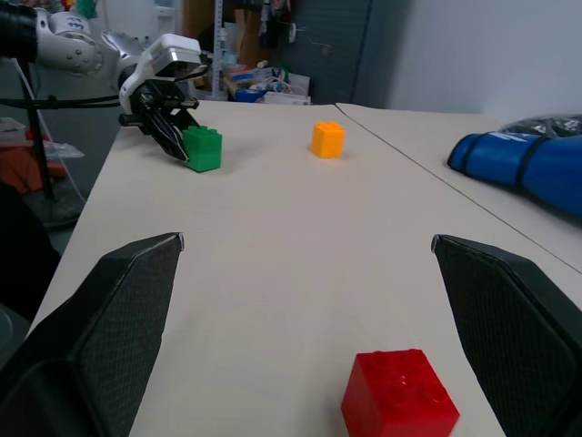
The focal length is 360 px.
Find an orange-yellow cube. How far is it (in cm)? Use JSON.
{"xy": [327, 139], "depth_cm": 46.0}
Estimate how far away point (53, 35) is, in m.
0.383
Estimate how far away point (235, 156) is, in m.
0.446
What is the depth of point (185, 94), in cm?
41.2
